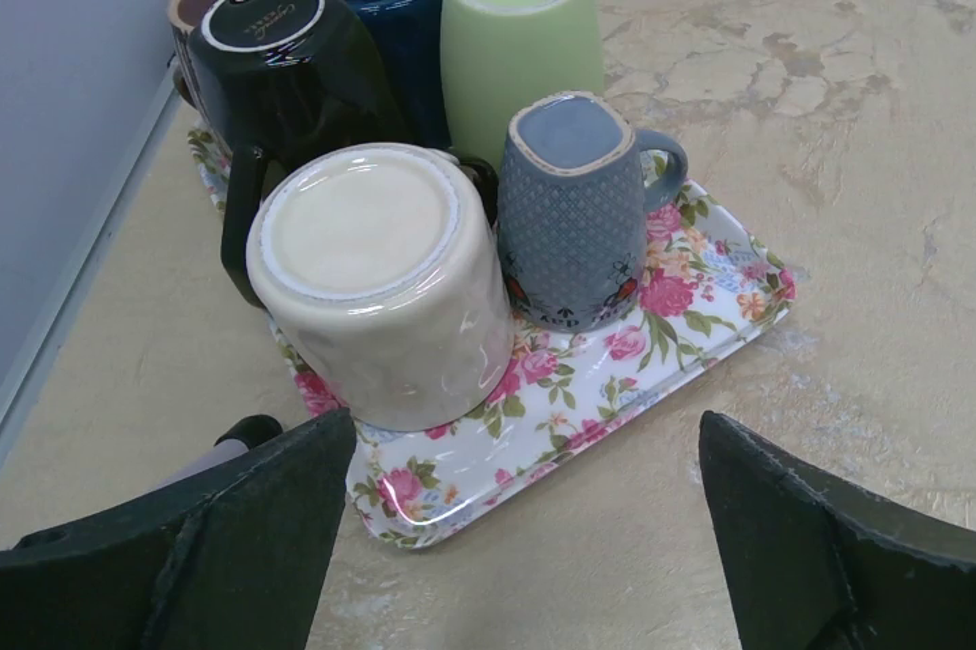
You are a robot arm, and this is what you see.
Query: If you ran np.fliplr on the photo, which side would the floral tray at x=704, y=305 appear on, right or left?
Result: left
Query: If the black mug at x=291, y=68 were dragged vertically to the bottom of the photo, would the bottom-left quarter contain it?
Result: yes
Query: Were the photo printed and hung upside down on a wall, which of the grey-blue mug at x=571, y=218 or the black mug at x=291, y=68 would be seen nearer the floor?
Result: the black mug
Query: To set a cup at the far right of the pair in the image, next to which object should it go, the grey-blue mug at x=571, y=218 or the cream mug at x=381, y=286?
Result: the grey-blue mug
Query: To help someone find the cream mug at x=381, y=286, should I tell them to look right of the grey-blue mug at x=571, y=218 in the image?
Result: no
